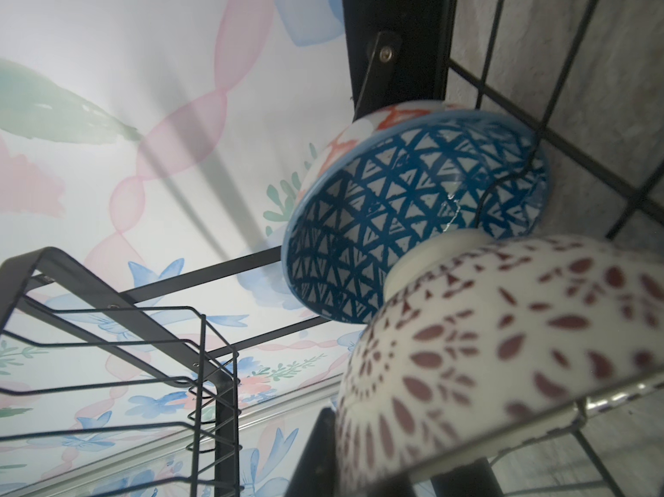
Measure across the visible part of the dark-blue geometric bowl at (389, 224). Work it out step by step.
Actual span ≈ 10.3 cm
Edge pixels: (283, 275), (535, 138)
Apparent span = √((535 - 283)² + (275 - 138)²) = 287 px
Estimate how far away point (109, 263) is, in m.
0.280
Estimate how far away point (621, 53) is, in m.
0.088
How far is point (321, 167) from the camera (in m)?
0.100
